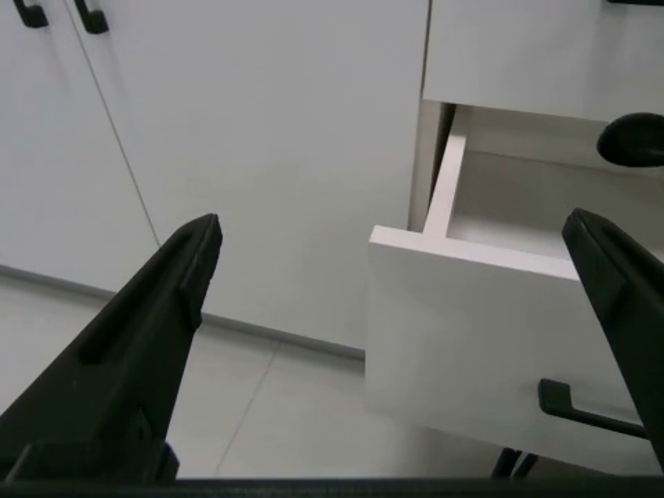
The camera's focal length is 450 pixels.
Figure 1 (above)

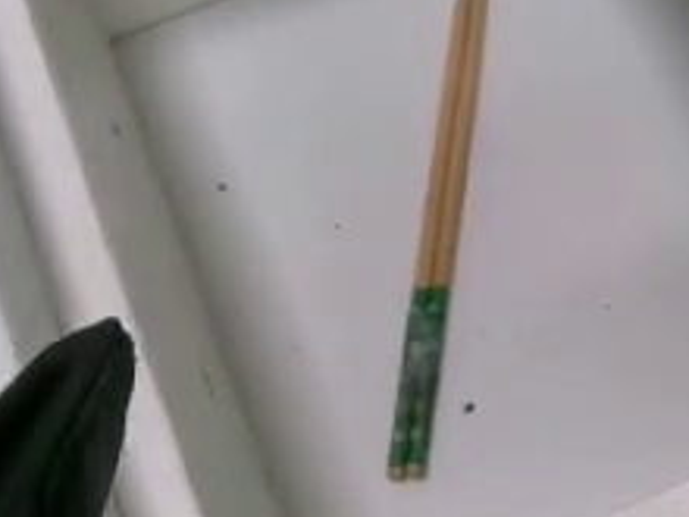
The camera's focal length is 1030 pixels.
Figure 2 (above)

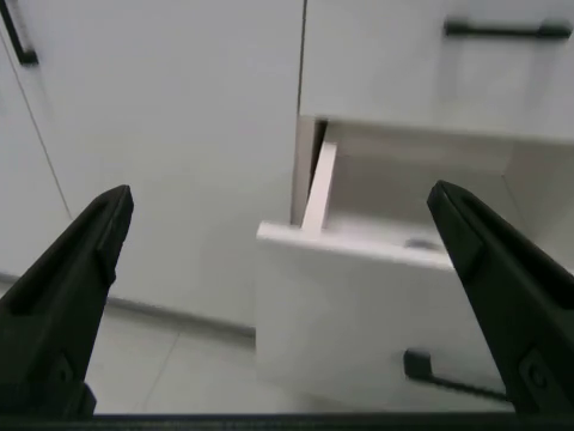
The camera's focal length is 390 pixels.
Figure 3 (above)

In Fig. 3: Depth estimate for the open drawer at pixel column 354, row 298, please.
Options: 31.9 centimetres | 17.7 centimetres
31.9 centimetres
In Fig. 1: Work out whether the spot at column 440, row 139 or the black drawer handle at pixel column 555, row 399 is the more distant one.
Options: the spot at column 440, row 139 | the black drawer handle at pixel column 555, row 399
the spot at column 440, row 139
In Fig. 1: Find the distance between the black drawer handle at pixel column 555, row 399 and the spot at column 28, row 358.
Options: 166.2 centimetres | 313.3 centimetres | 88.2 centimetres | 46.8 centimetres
88.2 centimetres
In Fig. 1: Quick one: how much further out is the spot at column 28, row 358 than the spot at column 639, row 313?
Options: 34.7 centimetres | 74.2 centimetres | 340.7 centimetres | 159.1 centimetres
74.2 centimetres
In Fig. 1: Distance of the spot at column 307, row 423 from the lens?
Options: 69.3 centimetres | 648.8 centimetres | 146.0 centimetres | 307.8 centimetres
69.3 centimetres
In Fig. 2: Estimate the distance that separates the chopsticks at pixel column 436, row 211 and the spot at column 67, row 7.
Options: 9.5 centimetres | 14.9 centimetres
14.9 centimetres
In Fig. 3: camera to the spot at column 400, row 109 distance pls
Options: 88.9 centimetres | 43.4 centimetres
43.4 centimetres
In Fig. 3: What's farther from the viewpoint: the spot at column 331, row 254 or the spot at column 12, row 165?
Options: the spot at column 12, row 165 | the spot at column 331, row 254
the spot at column 12, row 165
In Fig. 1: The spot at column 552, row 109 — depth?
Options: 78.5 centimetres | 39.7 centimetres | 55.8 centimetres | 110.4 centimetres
39.7 centimetres
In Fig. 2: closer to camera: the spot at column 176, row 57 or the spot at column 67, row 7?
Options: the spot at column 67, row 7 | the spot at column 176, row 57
the spot at column 67, row 7
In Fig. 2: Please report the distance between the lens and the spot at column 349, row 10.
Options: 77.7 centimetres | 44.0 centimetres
44.0 centimetres
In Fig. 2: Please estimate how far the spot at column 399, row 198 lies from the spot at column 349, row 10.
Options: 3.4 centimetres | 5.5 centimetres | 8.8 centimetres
8.8 centimetres
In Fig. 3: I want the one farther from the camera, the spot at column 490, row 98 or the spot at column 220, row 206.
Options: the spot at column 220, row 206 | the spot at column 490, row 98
the spot at column 220, row 206
